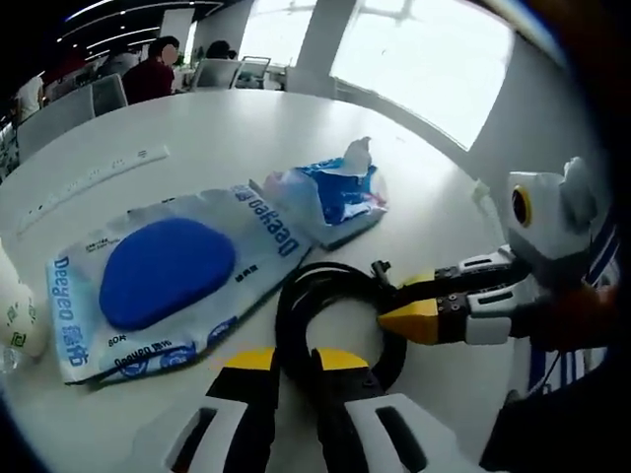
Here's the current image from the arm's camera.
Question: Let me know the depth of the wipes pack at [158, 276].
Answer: 12.5 centimetres

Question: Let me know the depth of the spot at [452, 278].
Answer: 14.3 centimetres

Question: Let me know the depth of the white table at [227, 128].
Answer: 32.9 centimetres

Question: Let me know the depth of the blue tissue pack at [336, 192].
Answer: 20.3 centimetres

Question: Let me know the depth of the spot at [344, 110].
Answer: 62.5 centimetres

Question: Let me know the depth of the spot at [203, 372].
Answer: 10.7 centimetres

